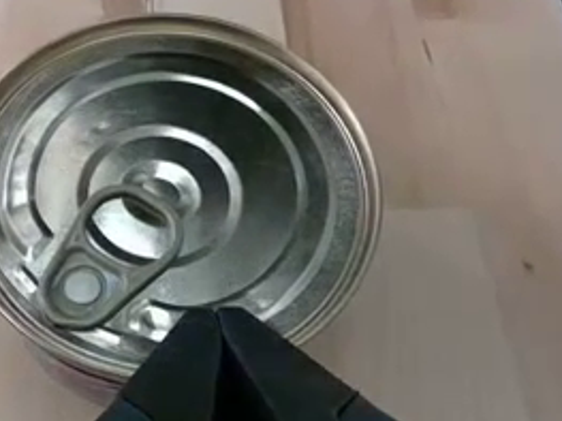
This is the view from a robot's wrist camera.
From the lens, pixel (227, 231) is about 0.14 metres away.
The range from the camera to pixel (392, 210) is 0.20 metres.
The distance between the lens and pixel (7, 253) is 0.12 metres.
